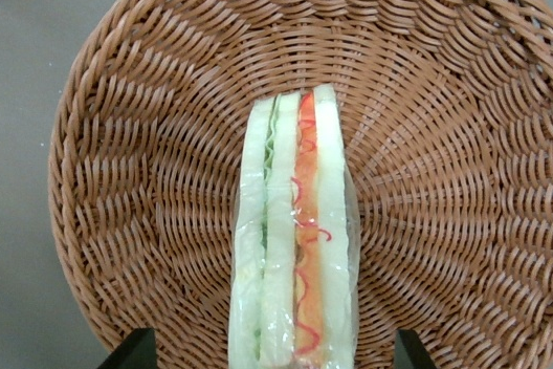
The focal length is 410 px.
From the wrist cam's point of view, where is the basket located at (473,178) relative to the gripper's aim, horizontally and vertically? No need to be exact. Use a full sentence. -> The gripper is lined up with the basket located at (473,178) once it moves 0.11 meters right and 0.05 meters up.
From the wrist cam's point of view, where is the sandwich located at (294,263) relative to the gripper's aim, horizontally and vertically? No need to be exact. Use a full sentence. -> The gripper is lined up with the sandwich located at (294,263) once it moves 0.01 meters right and 0.03 meters up.
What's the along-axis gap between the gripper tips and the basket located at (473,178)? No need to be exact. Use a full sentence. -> Counting only the direction the gripper points, the basket located at (473,178) is ahead of the jaw tips by 0.08 meters.
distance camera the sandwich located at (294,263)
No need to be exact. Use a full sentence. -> From where the picture was taken, the sandwich located at (294,263) is about 0.17 meters away.
